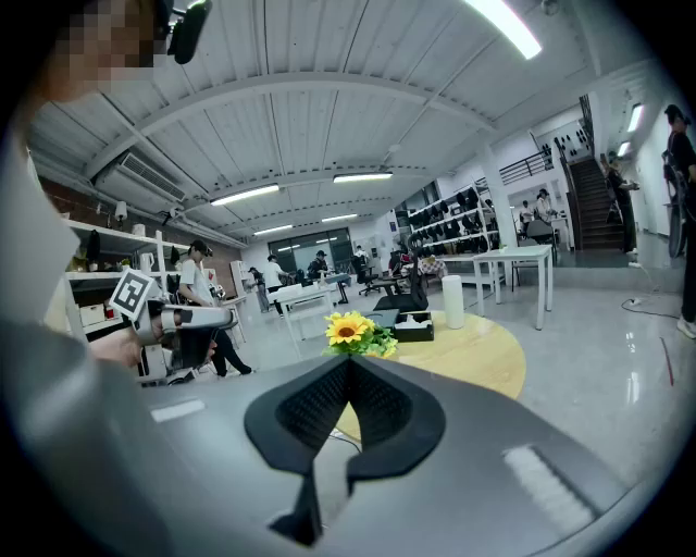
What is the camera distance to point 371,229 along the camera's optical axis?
4.987m

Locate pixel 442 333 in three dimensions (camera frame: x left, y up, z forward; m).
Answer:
(-0.293, -0.194, 0.476)

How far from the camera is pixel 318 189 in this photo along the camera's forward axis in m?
3.612

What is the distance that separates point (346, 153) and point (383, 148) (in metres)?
0.683

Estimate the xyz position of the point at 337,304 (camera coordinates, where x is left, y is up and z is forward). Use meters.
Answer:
(0.345, -0.766, 4.057)

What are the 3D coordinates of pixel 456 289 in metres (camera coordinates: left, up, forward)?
(-0.330, -0.052, 0.468)

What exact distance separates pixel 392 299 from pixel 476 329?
3.746 ft

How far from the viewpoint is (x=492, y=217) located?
237.0 centimetres

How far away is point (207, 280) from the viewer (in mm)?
2477

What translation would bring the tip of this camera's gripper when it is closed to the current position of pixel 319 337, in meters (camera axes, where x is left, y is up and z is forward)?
(0.476, -0.911, 2.238)

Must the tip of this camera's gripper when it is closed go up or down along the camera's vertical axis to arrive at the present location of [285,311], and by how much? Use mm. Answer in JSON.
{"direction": "down", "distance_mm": 355}

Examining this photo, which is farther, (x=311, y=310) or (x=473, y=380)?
(x=311, y=310)

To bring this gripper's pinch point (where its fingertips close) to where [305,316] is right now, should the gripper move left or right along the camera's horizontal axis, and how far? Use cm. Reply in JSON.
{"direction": "left", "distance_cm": 51.1}

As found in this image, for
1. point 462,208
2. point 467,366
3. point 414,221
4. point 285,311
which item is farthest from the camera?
point 414,221

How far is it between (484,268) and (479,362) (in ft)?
12.875

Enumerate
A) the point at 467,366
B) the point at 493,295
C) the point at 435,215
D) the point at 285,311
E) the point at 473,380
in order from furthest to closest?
1. the point at 435,215
2. the point at 493,295
3. the point at 285,311
4. the point at 467,366
5. the point at 473,380

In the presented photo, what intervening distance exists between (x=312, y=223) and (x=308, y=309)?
11.866ft

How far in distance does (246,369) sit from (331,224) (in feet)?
14.101

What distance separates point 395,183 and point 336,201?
5.693ft

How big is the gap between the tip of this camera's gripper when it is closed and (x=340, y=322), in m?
0.266

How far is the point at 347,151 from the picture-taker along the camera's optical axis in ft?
8.084

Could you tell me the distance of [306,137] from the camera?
191.1 centimetres

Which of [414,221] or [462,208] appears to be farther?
[414,221]

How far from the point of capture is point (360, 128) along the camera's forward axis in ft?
6.401

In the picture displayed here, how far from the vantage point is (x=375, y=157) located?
2785mm

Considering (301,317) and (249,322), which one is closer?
(301,317)

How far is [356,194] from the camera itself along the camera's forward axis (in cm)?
431.7
